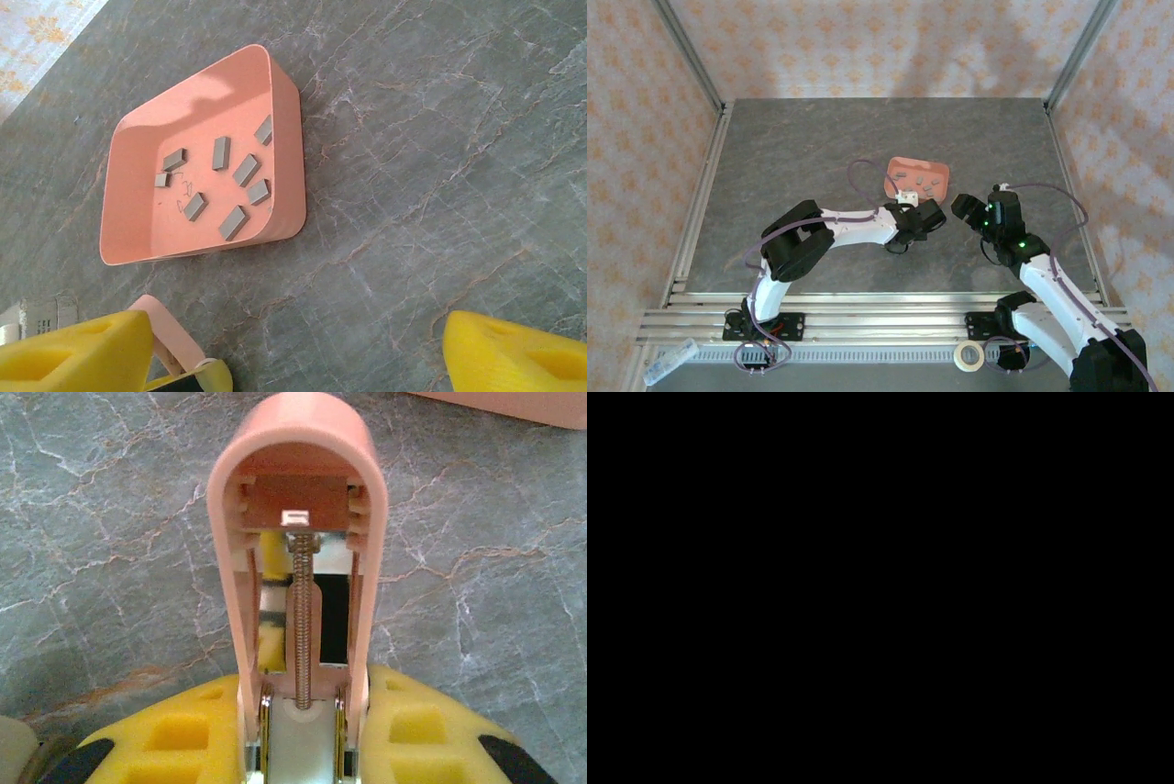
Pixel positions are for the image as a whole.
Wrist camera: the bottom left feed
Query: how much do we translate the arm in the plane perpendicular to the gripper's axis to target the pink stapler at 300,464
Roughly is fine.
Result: To point right at the pink stapler at 300,464, I need to shift 0 cm to the left and 6 cm up.
